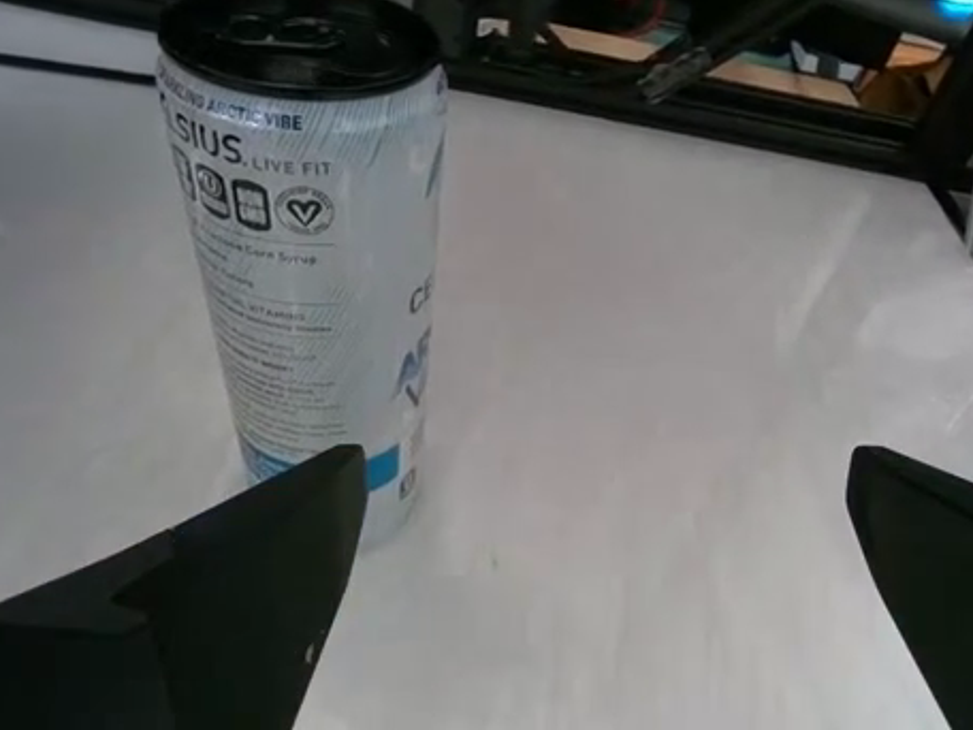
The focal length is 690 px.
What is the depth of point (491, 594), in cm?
22.9
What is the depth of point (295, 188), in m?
0.132
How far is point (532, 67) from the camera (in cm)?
49.7
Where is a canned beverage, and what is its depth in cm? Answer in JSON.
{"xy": [304, 99], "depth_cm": 12.2}
